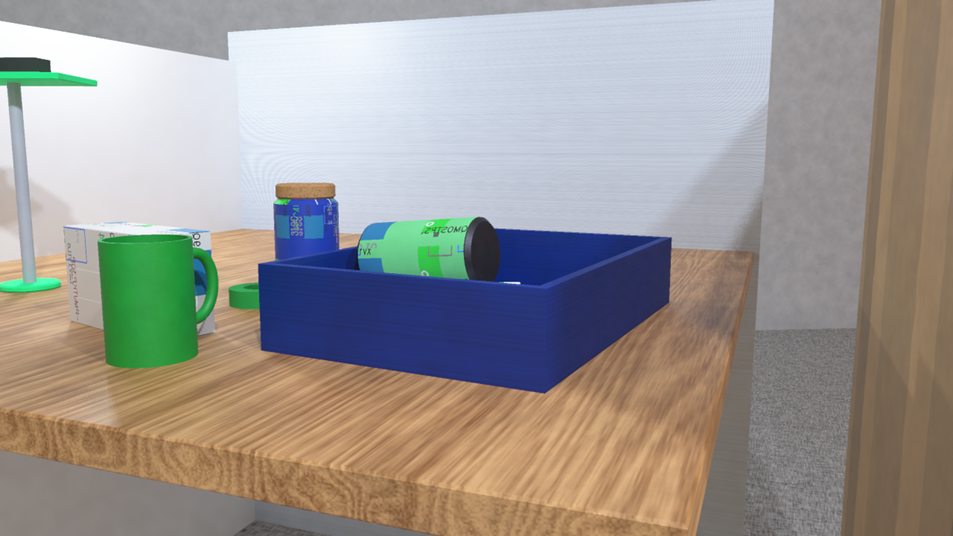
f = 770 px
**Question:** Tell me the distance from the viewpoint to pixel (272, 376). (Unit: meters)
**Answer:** 0.581 m

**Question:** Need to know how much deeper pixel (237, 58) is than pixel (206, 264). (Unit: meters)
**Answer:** 0.995 m

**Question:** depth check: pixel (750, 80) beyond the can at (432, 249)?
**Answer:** yes

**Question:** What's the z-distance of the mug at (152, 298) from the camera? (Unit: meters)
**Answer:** 0.597 m

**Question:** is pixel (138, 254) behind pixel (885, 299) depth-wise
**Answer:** no

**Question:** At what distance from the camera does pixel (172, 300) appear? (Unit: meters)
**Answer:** 0.607 m

